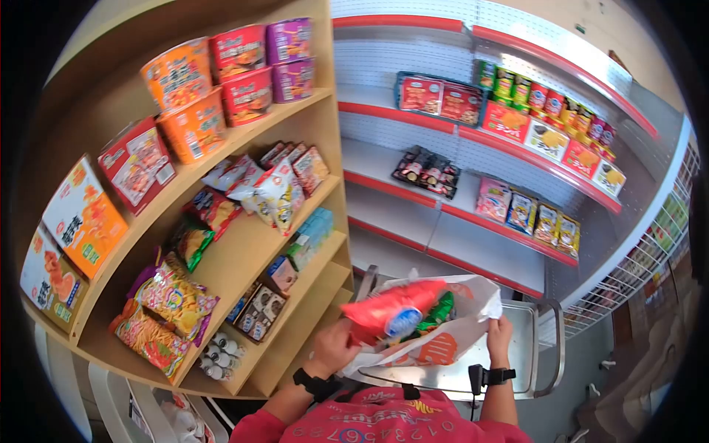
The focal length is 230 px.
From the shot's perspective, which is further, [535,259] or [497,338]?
[535,259]

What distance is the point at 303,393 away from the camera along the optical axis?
1.022 feet

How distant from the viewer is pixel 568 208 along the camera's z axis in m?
0.780

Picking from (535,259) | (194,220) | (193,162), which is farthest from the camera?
(535,259)

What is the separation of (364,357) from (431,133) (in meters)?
0.962

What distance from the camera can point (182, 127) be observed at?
253mm

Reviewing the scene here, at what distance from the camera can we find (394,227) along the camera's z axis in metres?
1.229

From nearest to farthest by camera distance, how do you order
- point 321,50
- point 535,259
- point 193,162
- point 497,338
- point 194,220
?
point 193,162
point 497,338
point 321,50
point 194,220
point 535,259

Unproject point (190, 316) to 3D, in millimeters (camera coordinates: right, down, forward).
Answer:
(-380, 198, 367)

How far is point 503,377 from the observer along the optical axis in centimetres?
31.1

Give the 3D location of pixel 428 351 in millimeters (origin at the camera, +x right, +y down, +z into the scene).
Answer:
(190, 352, 557)

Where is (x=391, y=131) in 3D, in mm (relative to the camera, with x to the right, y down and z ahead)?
(150, -486, 1073)

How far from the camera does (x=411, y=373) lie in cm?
90.4

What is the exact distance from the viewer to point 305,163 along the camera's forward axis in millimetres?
668

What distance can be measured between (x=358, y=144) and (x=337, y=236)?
597 mm

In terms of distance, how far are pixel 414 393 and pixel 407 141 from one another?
1.054 m

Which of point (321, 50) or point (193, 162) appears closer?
point (193, 162)

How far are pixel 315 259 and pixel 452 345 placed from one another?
2.051 feet

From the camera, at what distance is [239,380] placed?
1.853 feet

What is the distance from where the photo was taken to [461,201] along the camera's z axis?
0.830 m

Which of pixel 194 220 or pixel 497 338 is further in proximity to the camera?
pixel 194 220

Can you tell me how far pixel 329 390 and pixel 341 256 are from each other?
748 millimetres

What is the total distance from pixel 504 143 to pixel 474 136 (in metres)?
0.108
